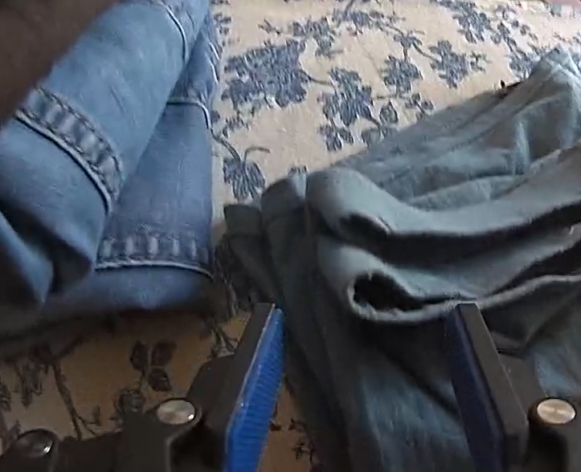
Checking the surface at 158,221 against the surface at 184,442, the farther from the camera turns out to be the surface at 158,221.
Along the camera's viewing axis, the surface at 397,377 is 0.13 m out.
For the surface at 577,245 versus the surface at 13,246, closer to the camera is the surface at 13,246.
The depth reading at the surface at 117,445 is 0.08 m.
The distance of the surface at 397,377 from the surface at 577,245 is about 0.08 m.
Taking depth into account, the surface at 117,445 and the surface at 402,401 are 0.08 m apart.
